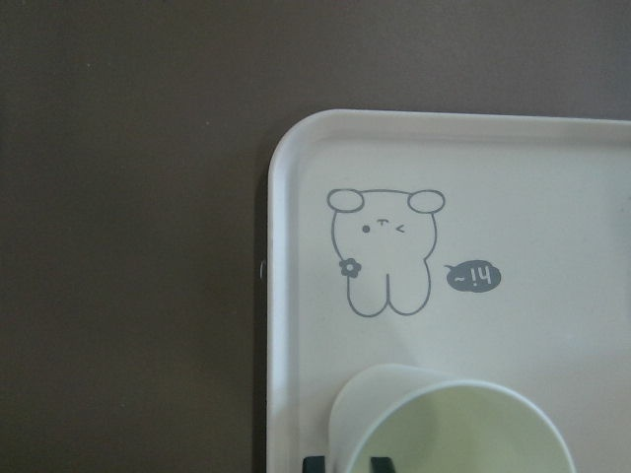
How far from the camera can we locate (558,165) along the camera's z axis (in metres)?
0.24

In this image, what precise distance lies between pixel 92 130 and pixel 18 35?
5.8 cm

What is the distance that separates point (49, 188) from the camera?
0.21 metres

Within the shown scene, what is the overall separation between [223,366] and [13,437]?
0.10 metres

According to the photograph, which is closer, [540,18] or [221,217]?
[221,217]

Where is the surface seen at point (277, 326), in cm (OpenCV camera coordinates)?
(-1.8, 4.1, 21.4)

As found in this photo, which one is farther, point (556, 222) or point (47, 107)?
point (556, 222)

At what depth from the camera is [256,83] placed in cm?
22.9

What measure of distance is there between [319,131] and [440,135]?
0.06 m

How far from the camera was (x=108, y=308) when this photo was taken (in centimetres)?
21.1

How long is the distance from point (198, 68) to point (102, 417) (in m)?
0.17

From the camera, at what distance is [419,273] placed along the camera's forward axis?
0.750 ft

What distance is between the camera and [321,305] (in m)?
0.22

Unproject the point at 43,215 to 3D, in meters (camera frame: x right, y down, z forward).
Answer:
(-0.126, -0.011, 0.211)

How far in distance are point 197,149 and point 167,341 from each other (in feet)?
0.30

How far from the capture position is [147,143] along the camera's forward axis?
0.721 feet

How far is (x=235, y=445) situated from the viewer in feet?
0.70

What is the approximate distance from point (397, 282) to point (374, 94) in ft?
0.32

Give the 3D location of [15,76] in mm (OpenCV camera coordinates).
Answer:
(-142, -77, 215)

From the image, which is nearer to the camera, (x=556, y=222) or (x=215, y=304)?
(x=215, y=304)

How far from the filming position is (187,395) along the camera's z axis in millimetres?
212
